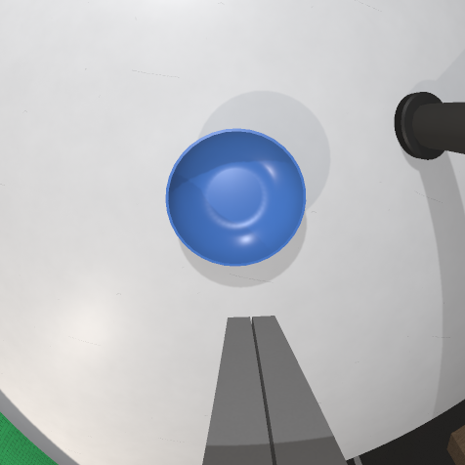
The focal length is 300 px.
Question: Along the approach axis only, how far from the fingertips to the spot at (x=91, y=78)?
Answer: Around 27cm to go.

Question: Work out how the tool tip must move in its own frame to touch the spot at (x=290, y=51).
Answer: I'd say 7cm right, 16cm up and 27cm forward.

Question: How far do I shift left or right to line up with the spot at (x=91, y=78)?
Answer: Roughly 16cm left.

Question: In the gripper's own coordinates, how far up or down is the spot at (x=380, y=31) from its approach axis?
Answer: 21cm up in the tool frame.

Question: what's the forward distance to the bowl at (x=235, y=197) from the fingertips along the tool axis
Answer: About 26cm.

